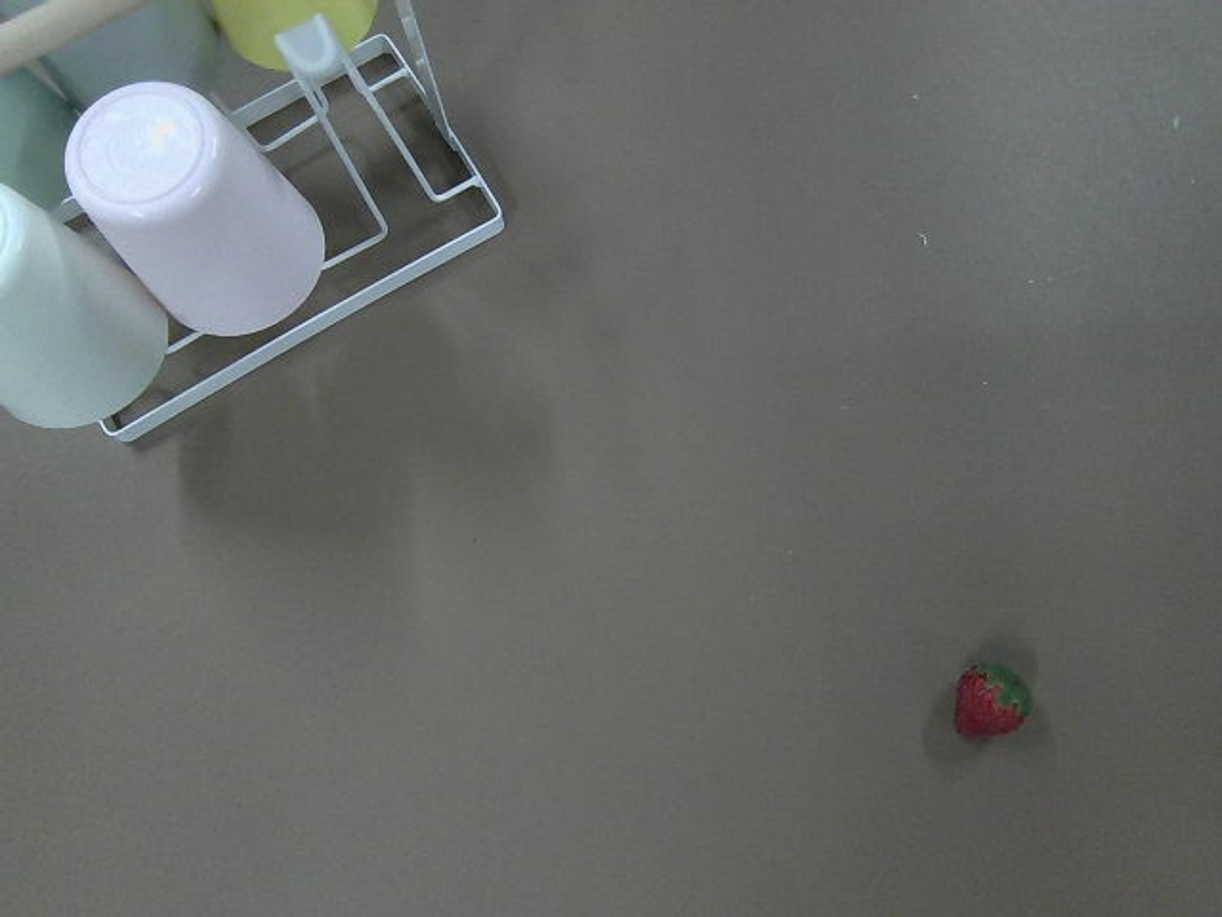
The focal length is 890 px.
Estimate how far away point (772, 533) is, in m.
0.440
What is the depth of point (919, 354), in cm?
46.2
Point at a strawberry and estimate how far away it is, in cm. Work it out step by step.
Position in the image: (990, 696)
Edges: (993, 665), (993, 734)
Size in the image = 734 - 665 = 69 px
True size ~ 3.0 cm
Depth = focal length * true size / size in the image = 890 * 3.0 / 69 = 38.7 cm
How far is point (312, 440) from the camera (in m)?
0.450
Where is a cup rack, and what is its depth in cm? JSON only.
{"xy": [401, 211], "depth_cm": 47.8}
